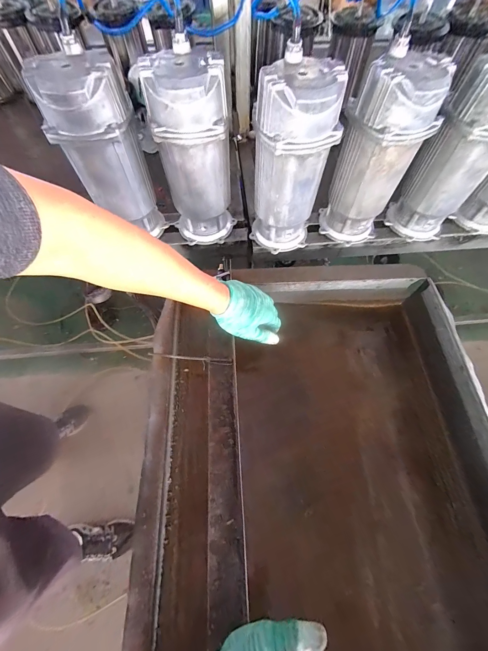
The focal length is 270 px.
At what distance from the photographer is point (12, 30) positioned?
0.77 m

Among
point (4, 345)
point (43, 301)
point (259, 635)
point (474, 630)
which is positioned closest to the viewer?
point (259, 635)

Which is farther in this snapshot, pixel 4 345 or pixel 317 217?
pixel 4 345

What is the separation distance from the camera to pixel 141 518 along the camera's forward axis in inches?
15.71

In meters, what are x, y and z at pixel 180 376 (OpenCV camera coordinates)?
(-0.126, 0.101, 0.537)

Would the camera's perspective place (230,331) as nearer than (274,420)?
Yes

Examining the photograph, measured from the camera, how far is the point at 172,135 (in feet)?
1.37

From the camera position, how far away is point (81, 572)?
94.7cm

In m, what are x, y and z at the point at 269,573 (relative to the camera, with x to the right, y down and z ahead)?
(0.046, 0.452, 0.494)

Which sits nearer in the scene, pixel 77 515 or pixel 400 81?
pixel 400 81

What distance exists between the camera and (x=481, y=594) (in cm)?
50.4

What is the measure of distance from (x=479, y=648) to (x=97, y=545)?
108.4 cm

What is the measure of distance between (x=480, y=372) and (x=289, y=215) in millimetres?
1518

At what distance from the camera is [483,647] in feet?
1.46

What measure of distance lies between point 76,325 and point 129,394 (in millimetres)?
507

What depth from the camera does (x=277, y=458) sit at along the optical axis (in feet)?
2.00

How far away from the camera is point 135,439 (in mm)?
1268

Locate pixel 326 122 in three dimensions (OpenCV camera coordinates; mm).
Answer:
(120, -295, 393)

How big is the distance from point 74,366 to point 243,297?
1.24m

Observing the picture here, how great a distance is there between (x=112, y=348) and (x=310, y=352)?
88.3 cm

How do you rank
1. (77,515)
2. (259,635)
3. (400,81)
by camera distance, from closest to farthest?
1. (259,635)
2. (400,81)
3. (77,515)

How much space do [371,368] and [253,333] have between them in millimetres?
375

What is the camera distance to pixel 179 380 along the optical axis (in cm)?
53.6
